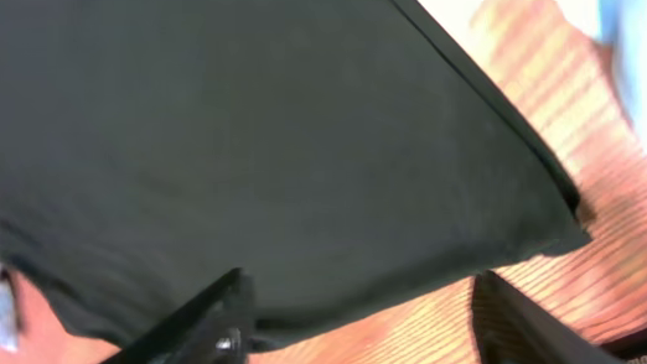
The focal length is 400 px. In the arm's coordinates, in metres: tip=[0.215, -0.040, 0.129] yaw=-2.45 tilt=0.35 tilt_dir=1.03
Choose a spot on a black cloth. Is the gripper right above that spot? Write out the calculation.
Black cloth: at (228, 120)
Going straight down, the gripper lands at: (450, 81)
Error right in the image ≈ -0.144 m
Error up in the image ≈ -0.050 m
Image right, in the arm's axes = (cos(yaw), sin(yaw)) = (cos(-2.45), sin(-2.45)) = (-0.770, -0.638)
Image up, in the arm's axes = (-sin(yaw), cos(yaw)) = (0.638, -0.770)
Move = error right * image right + error up * image up = -0.144 * (-0.770, -0.638) + (-0.050) * (0.638, -0.770) = (0.079, 0.130) m
Target = tip + move = (0.215, -0.040) + (0.079, 0.130) = (0.294, 0.090) m
Distance to move = sqrt(0.079^2 + 0.130^2) = 0.152 m
Lined up (within 0.02 m)? 0.152 >= 0.02, so no
